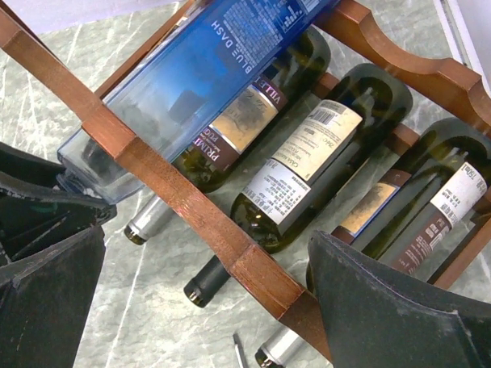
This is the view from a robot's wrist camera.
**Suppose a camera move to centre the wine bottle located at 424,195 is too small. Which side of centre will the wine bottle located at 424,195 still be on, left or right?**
right

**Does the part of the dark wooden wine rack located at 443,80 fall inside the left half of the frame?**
no

